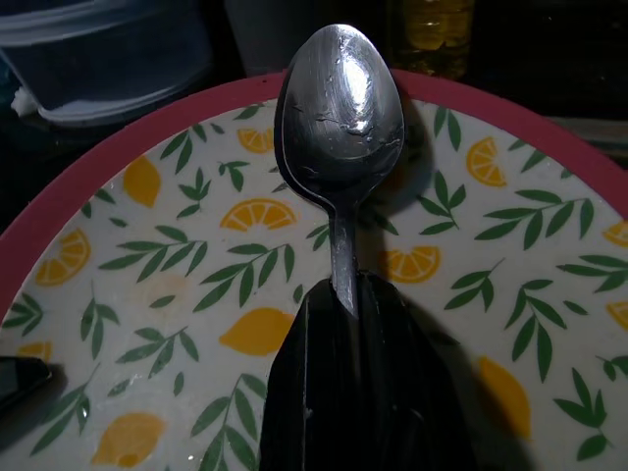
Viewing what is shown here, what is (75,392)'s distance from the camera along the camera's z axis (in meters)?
0.103

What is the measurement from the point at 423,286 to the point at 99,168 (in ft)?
0.373

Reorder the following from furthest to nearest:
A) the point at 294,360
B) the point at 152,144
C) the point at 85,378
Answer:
the point at 152,144
the point at 85,378
the point at 294,360

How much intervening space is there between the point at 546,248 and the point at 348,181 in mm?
64

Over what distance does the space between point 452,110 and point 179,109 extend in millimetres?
104

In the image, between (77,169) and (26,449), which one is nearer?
(26,449)

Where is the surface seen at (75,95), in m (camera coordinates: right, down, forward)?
(-0.280, -0.143, 0.461)

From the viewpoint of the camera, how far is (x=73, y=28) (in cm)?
38.8

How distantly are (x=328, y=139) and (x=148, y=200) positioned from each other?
6.4 centimetres

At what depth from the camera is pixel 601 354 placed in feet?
0.337

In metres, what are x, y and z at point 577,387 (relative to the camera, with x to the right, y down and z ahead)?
(0.065, 0.042, 0.099)

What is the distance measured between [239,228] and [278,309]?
3.2 cm

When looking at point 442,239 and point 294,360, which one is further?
point 442,239

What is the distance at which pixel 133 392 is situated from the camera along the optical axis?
10.3 cm

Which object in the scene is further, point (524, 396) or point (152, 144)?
point (152, 144)

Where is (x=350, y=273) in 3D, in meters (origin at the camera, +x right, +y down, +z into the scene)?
(0.009, 0.013, 0.101)

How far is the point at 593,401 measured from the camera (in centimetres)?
9.7

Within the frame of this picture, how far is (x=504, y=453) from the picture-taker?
3.64 inches

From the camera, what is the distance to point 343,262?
0.103 m

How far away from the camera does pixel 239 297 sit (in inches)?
4.61

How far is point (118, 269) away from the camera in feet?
0.401

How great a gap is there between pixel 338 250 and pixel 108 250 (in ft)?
0.242

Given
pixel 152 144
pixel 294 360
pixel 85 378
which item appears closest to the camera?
pixel 294 360
